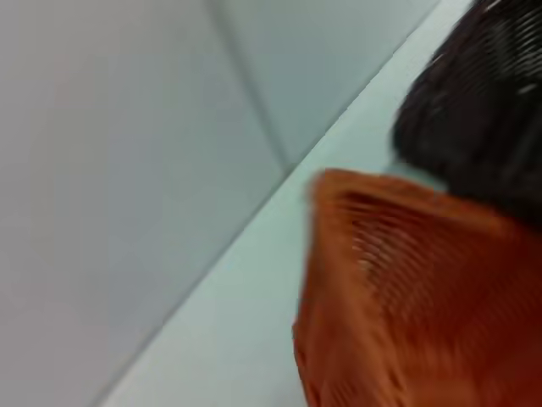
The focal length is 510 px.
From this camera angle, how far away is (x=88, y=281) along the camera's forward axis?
0.398 m

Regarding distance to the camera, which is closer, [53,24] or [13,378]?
[53,24]

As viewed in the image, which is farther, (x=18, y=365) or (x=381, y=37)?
(x=381, y=37)

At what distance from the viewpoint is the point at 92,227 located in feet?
1.257

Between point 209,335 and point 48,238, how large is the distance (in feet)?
0.507

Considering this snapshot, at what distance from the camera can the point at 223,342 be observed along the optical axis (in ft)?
1.401

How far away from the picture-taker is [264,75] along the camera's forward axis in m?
0.446

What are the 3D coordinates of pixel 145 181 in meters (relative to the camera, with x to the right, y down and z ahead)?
(-0.093, -0.019, 0.399)

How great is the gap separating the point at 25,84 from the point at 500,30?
1.263 feet

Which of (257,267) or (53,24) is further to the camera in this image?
(257,267)

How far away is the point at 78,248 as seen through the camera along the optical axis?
1.249 ft

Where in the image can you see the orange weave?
(406, 305)

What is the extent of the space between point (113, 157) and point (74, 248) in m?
0.073

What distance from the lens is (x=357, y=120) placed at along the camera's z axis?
53.1cm

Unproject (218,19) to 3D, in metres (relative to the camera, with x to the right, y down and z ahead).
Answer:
(-0.035, -0.140, 0.388)

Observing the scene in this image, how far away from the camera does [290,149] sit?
1.674 feet

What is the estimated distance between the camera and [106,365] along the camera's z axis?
0.444 metres

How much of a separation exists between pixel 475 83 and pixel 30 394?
1.444 ft
